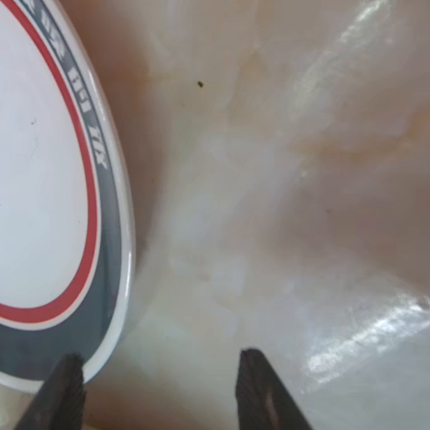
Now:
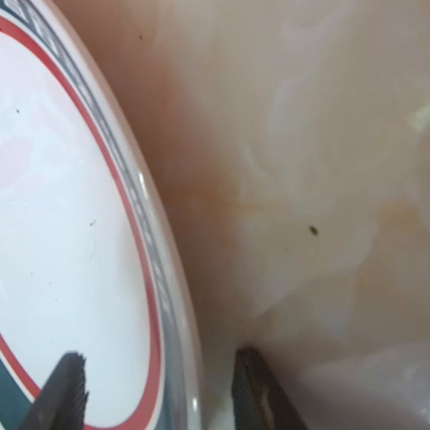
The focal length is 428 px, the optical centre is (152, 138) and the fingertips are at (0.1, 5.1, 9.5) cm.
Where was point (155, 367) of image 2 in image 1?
[93, 224]
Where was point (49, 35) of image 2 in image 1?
out of view
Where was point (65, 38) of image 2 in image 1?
out of view
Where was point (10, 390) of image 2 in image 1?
out of view
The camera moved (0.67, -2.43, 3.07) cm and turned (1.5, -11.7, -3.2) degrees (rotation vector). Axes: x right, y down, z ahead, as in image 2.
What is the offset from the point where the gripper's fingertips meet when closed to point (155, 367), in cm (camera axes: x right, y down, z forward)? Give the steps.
In image 1: (93, 224)
Lens distortion: small
Without the rotation = (93, 224) rotated by (-1.5, 11.7, 3.2) degrees = (176, 234)
Shift in y = 234 - 367 = -133 px
Pixels from centre = 234 - 138 = 96 px
Depth = (focal length × move down - pixels from centre × move ahead) / shift = (428 × (-2.43) - 96 × 3.07) / (-133) = (-1040.04 - 294.72) / (-133) = -1334.76 / (-133) = 10.0 cm
Right of the camera ≈ 0.1 cm
Down from the camera ≈ 5.0 cm
From the fingertips = (right, down, depth) - fingertips = (0.1, 5.0, 10.0) - (0.1, 5.1, 9.5) = (0.0, -0.1, 0.5) cm
Between the fingers? maybe
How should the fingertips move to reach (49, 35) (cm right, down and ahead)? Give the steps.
In image 1: out of view, so can't triangulate
Depth by eye ≈ 9.1 cm
Right of the camera ≈ -2.2 cm
Down from the camera ≈ -2.0 cm
From the fingertips = (right, down, depth) - fingertips = (-2.2, -2.0, 9.1) - (0.1, 5.1, 9.5) = (-2.3, -7.1, -0.4) cm
Between the fingers? no
